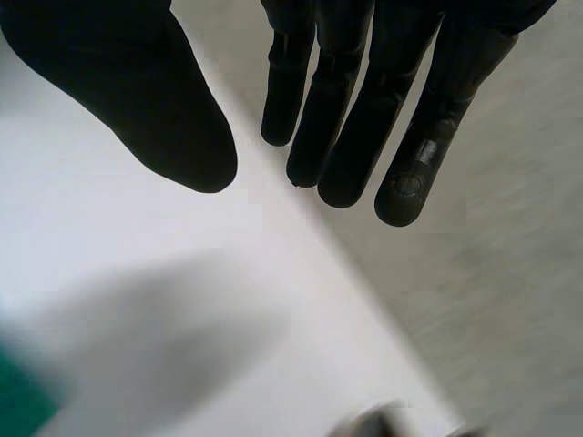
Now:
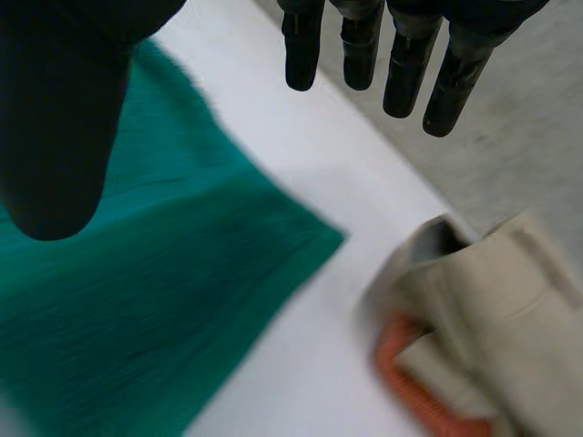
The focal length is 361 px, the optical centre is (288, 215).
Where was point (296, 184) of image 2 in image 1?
[216, 350]
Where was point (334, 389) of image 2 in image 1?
out of view
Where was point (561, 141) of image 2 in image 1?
[522, 309]
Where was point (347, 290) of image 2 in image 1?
out of view
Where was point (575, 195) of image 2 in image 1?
[537, 369]
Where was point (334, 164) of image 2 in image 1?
[276, 314]
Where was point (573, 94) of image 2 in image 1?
[532, 263]
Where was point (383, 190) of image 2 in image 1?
[331, 344]
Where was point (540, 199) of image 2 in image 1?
[502, 367]
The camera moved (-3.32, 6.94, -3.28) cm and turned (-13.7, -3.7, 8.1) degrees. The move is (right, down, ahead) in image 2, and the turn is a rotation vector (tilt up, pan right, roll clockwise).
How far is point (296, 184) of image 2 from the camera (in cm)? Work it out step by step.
Match in image 1: (216, 350)
Lens distortion: small
With the camera's turn undone = (216, 350) rotated by (13.7, 3.7, -8.1) degrees = (256, 264)
Shift in y = 264 - 184 = 80 px
Pixels from centre = 264 - 215 = 49 px
Depth = (focal length · move down - pixels from centre · move ahead) / shift = (361 · 6.94 - 49 · (-3.28)) / 80 = (2505.34 - (-160.72)) / 80 = 2666.06 / 80 = 33.3 cm
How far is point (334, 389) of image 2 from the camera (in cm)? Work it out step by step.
Match in image 1: out of view, so can't triangulate
Estimated depth ≈ 20.8 cm
